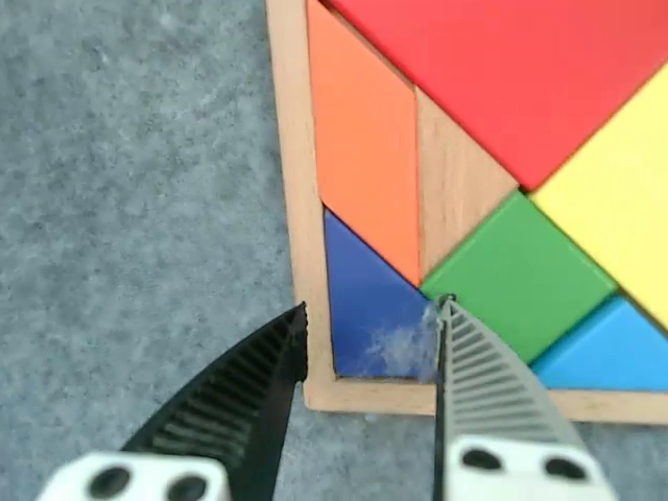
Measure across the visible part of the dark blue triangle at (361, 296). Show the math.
Real size ≈ 2.5 cm
Edge pixels: (329, 299), (422, 293)
Size in pixels = √((422 - 329)² + (299 - 293)²) = 93 px
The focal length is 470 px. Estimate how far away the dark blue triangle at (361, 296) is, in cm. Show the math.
Distance = focal length × real size / size in pixels = 470 × 2.5 / 93 = 12.6 cm
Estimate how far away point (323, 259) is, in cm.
12.8
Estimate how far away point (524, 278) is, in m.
0.117
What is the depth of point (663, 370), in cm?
11.7
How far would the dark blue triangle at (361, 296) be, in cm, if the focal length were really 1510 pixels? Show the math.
Distance = focal length × real size / size in pixels = 1510 × 2.5 / 93 = 40.6 cm
